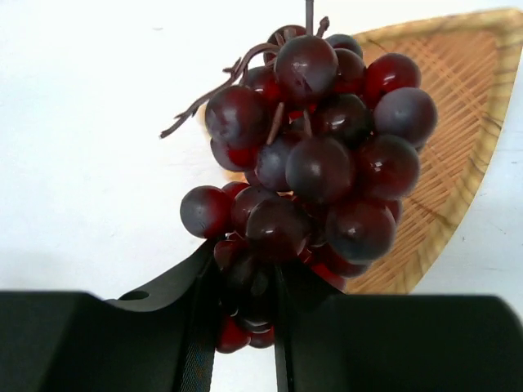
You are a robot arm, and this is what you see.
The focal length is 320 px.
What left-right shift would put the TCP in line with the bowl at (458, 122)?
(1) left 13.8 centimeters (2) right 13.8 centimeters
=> (2) right 13.8 centimeters
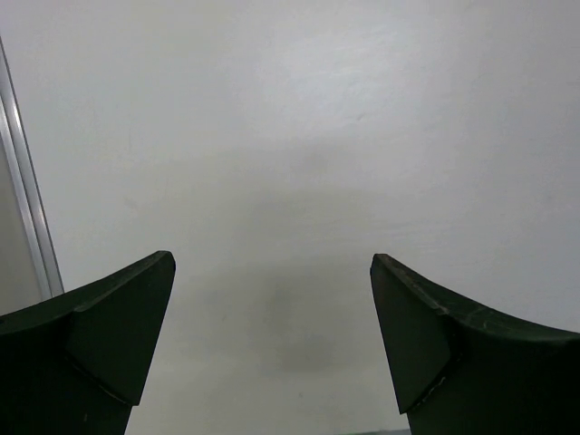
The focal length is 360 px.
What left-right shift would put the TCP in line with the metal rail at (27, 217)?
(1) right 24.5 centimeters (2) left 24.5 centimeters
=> (2) left 24.5 centimeters
